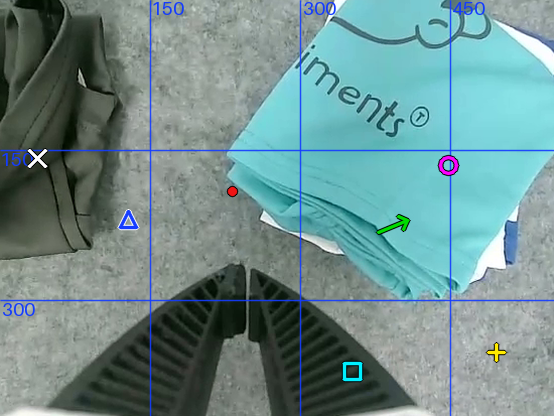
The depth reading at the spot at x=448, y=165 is 25 cm.
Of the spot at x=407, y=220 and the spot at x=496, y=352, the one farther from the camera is the spot at x=496, y=352.
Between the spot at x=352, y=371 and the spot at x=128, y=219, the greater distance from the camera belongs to the spot at x=128, y=219.
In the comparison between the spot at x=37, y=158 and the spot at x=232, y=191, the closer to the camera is the spot at x=37, y=158.
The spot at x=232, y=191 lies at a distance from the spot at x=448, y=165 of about 13 cm.
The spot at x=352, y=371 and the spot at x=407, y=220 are 16 cm apart.
